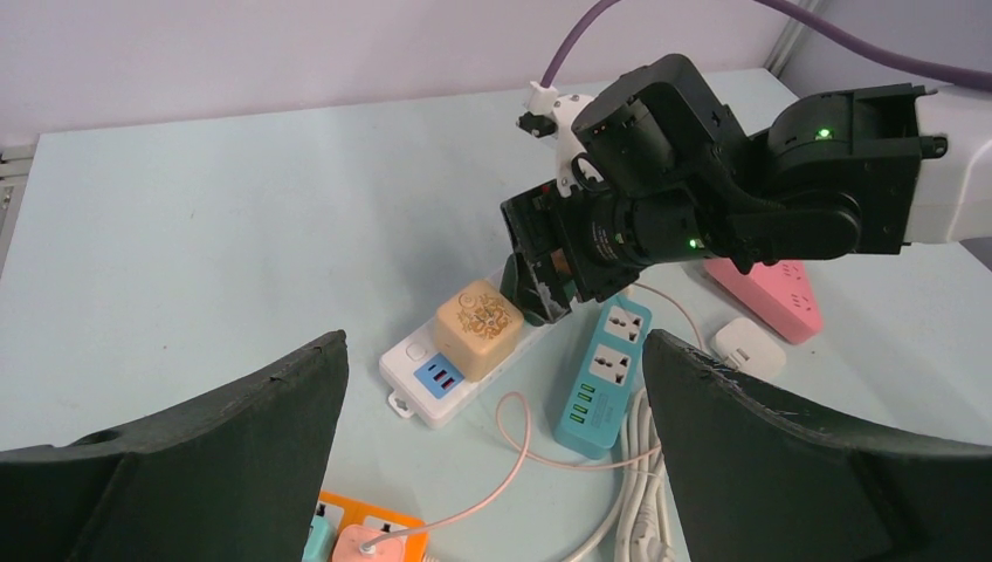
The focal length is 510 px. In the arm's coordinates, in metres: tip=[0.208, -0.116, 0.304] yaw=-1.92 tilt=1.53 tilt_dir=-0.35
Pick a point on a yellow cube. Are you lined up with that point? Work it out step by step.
Yellow cube: at (480, 321)
Going straight down, the gripper lands at: (455, 543)
Gap right in the picture ≈ 0.010 m
Gap up in the picture ≈ 0.146 m
Picture right, in the arm's axes = (cos(yaw), sin(yaw)) = (cos(-1.92), sin(-1.92)) = (-0.342, -0.940)
Picture up, in the arm's axes = (-sin(yaw), cos(yaw)) = (0.940, -0.342)
Move = gap right * picture right + gap up * picture up = 0.010 * (-0.342, -0.940) + 0.146 * (0.940, -0.342) = (0.134, -0.059) m
Target = tip + move = (0.208, -0.116) + (0.134, -0.059) = (0.342, -0.175) m
Length of the move = sqrt(0.134^2 + (-0.059)^2) = 0.146 m
Lined up (within 0.02 m)? 0.146 >= 0.02, so no
